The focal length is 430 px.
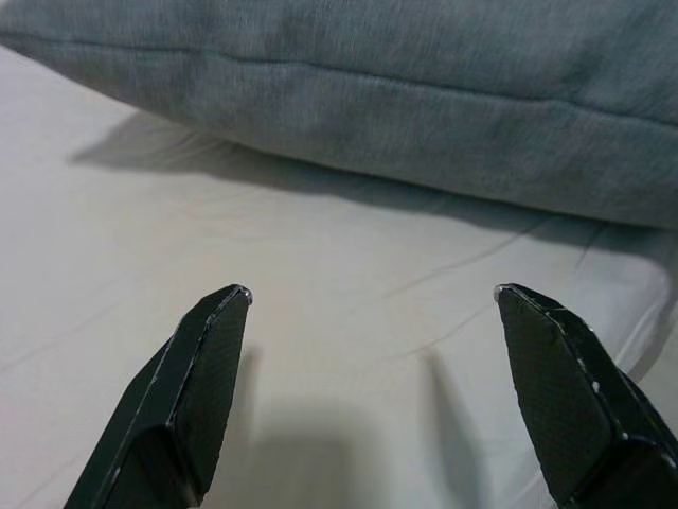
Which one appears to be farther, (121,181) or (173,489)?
(121,181)

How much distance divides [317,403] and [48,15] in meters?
0.18

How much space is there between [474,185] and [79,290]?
18.0cm

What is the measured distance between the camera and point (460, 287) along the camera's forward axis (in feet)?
0.62

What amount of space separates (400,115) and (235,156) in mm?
99

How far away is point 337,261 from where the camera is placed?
19.3cm

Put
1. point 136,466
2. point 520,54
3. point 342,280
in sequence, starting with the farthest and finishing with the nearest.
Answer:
point 342,280, point 520,54, point 136,466

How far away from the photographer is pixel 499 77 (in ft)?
0.52

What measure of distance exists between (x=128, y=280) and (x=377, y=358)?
0.358 feet

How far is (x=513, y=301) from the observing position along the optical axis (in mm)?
101

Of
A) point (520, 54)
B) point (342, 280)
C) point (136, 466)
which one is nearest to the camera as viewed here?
point (136, 466)

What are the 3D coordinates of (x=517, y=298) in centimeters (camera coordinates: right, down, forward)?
(4.1, 1.0, 9.9)

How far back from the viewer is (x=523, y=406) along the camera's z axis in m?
0.09

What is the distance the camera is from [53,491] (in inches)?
5.21

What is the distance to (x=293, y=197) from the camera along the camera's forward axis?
0.21m

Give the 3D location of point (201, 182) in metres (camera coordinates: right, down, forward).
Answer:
(-0.071, -0.036, 0.220)

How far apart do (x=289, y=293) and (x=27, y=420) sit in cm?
10.1

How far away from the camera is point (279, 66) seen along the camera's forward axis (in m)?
0.17

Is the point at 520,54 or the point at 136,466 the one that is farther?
the point at 520,54

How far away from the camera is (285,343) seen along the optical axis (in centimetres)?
16.9

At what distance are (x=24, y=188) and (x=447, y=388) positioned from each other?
22.2cm

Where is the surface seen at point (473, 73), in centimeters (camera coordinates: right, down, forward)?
(4.9, -6.7, 15.8)

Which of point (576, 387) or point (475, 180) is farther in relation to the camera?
point (475, 180)
